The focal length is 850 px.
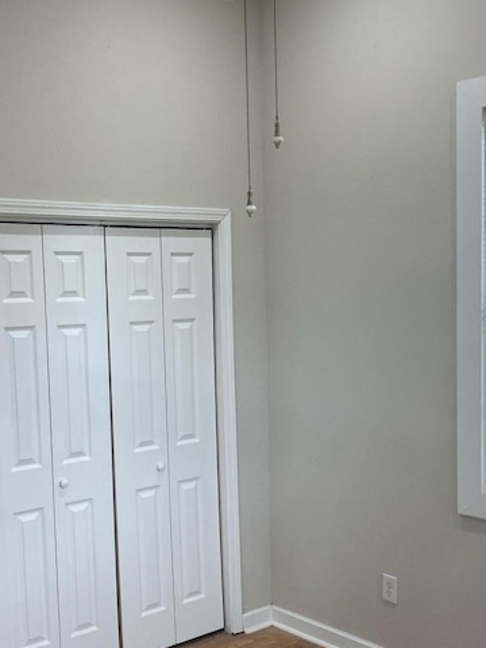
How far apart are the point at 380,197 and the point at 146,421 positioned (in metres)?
1.37

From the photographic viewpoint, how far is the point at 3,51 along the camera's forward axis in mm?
3218

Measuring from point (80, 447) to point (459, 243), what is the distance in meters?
1.70

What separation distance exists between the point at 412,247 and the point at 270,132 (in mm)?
1047

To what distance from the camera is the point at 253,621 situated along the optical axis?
400cm

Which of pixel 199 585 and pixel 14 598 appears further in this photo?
pixel 199 585

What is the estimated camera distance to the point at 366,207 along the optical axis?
3.57 m

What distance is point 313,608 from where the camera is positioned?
3.88 m

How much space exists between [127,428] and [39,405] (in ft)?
1.43

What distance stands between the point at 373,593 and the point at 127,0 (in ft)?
8.83

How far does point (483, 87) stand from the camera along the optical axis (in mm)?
3118

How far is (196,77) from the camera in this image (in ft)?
12.5

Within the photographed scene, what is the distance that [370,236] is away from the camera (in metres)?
3.56

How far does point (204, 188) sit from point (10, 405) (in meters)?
1.31

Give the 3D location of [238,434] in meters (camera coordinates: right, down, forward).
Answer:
(-0.02, 0.52, 3.97)

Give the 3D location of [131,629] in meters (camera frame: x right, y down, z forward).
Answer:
(-0.49, 1.34, 3.62)

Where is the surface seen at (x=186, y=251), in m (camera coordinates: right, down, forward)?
(-0.25, -0.32, 3.83)

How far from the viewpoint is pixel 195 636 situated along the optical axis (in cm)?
386

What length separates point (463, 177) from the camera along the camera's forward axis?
3184 mm
